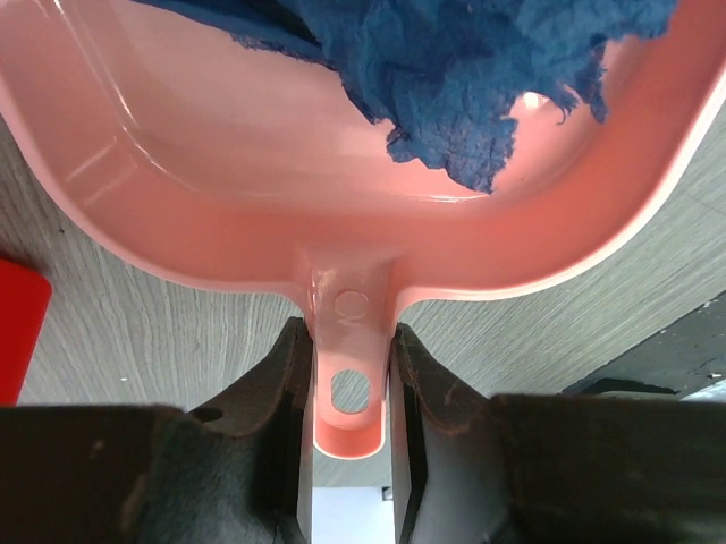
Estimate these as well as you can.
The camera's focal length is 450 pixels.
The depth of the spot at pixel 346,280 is 4.7in.
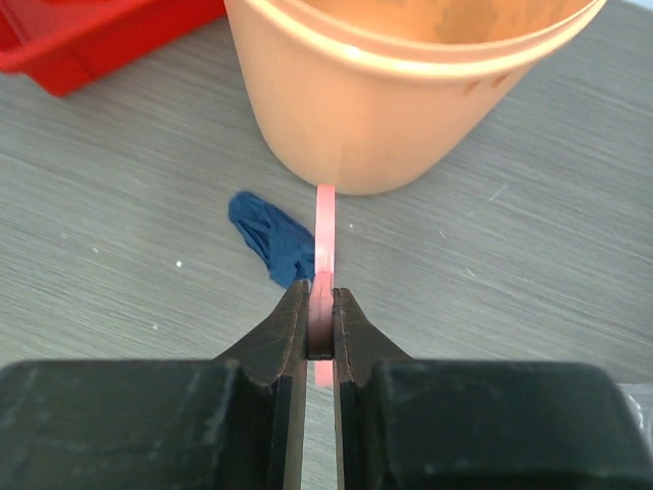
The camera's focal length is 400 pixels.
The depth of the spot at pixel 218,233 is 15.5in.
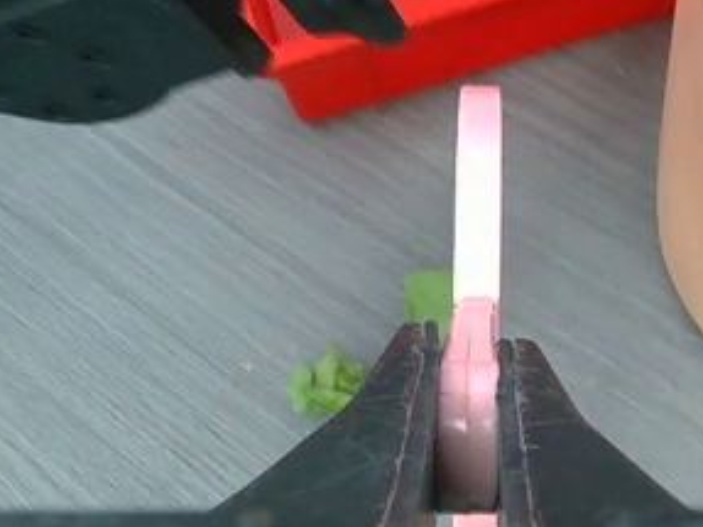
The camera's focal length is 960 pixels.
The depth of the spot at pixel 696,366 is 17.8in.
